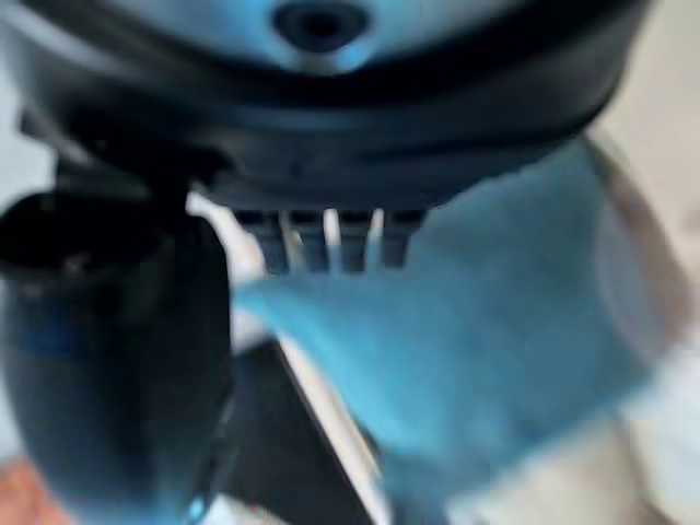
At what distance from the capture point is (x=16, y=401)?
0.185 feet

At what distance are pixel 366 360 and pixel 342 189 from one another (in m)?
0.278

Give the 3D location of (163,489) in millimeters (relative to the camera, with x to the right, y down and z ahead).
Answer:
(-41, 48, 73)

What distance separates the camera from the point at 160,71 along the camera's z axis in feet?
0.143

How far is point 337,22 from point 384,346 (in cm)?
30.4

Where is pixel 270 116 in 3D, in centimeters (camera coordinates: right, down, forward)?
(-1.2, -2.3, 4.9)

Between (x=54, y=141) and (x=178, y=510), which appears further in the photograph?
(x=178, y=510)

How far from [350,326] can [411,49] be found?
0.296 metres

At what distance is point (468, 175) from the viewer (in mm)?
68

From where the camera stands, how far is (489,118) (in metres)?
0.054

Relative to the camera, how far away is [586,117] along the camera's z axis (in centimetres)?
6.0

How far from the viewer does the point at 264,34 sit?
0.137ft

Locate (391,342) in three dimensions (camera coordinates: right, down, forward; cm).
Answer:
(4.2, 6.8, 32.5)

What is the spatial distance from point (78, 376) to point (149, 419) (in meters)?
0.016

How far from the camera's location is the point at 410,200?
79 mm

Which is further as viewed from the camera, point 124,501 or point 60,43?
point 124,501

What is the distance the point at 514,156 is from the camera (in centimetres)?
6.4

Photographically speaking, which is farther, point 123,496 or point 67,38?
point 123,496

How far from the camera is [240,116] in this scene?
4.9cm

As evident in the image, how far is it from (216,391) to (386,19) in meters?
0.082

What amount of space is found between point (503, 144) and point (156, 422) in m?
0.086
